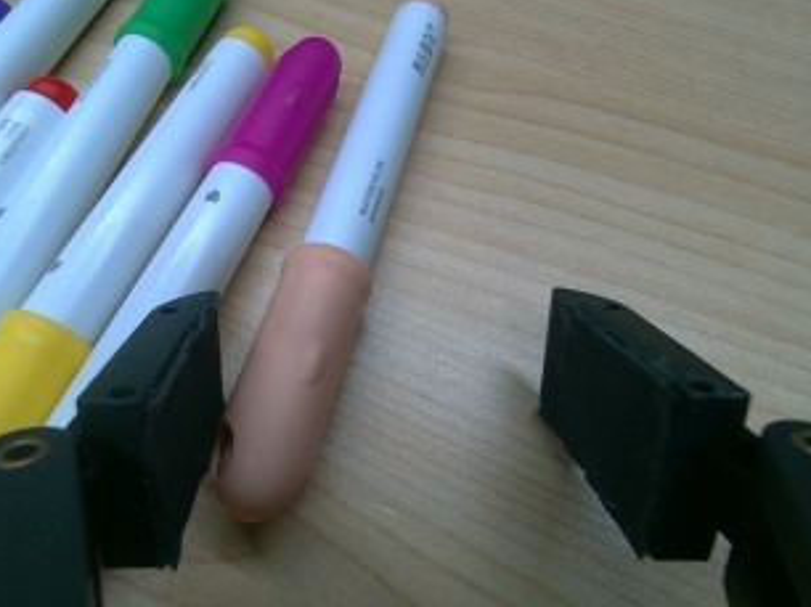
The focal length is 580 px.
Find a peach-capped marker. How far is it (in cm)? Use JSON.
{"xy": [287, 388], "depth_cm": 9.6}
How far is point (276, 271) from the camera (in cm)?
12.3
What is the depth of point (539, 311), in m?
0.119
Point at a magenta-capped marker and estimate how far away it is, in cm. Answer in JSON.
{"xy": [263, 147], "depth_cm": 12.2}
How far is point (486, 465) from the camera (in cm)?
10.3
